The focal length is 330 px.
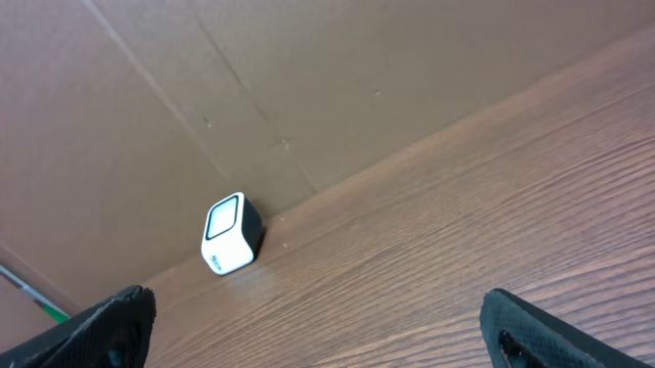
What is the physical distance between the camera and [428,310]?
0.302 metres

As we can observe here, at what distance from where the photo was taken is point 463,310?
0.928 ft

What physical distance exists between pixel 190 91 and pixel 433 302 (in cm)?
52.4

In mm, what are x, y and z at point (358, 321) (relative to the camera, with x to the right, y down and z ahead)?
(35, 141, 337)

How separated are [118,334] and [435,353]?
25.5 centimetres

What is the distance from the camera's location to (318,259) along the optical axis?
1.537 feet

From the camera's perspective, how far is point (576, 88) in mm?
465

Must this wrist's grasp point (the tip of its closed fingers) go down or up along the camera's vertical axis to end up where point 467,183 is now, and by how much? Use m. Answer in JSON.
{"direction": "up", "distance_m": 0.034}

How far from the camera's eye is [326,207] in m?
0.589

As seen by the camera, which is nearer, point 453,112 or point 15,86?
point 453,112

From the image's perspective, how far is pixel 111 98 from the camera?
24.15 inches

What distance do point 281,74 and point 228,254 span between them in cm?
32.1

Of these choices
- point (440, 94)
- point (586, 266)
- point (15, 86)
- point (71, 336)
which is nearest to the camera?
point (71, 336)

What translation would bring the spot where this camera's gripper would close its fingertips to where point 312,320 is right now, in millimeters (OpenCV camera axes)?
(-13, 121, 280)

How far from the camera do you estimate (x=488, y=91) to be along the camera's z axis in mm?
555

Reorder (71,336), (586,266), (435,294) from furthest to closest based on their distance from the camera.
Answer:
(435,294), (586,266), (71,336)

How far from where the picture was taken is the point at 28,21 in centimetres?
56.3

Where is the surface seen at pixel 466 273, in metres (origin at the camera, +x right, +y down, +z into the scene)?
(0.134, 0.086, 0.313)

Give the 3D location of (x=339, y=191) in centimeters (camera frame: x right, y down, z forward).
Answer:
(2.7, 1.7, 61.5)

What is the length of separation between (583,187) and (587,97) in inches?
7.43

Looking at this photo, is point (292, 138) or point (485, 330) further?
point (292, 138)

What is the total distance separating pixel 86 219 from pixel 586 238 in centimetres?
91.0

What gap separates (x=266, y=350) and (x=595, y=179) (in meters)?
0.386

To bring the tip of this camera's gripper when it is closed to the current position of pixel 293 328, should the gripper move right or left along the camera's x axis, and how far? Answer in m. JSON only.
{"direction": "left", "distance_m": 0.036}

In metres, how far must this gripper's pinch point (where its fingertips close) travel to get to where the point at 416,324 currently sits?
0.237

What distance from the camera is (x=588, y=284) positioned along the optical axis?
244mm

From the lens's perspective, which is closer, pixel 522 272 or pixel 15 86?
pixel 522 272
